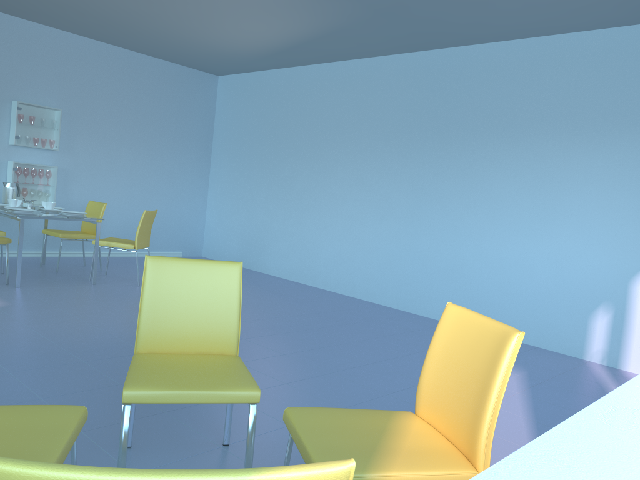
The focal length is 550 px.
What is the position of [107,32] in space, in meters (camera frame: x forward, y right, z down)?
(5.95, -2.28, -2.22)

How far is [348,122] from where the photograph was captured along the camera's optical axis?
5.89 m

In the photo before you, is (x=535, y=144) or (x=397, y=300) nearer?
(x=535, y=144)

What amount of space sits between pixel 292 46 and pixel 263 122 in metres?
1.33

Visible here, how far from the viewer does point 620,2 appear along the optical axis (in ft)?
12.3

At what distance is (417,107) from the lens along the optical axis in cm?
533

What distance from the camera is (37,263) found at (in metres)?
5.74

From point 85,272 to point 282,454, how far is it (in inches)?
162

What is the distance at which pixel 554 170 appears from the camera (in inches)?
172

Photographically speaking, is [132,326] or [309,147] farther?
[309,147]

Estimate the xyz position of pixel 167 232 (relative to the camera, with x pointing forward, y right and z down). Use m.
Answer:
(7.32, -2.01, -0.10)

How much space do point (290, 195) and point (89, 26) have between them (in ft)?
9.07

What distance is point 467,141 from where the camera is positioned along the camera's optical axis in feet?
16.1

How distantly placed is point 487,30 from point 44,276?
14.6 feet

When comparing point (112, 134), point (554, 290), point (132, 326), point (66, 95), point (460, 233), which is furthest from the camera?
point (112, 134)

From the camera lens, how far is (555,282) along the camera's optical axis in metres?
4.23

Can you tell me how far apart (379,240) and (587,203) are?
6.41ft

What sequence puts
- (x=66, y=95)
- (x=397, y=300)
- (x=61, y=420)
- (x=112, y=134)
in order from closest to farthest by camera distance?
1. (x=61, y=420)
2. (x=397, y=300)
3. (x=66, y=95)
4. (x=112, y=134)

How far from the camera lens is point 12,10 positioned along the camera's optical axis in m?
5.50

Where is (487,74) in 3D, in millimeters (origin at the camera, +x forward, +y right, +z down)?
(4881, 1478, -1461)

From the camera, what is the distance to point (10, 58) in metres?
5.72

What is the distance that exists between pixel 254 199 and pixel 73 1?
2911 mm

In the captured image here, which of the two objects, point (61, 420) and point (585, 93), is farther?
point (585, 93)
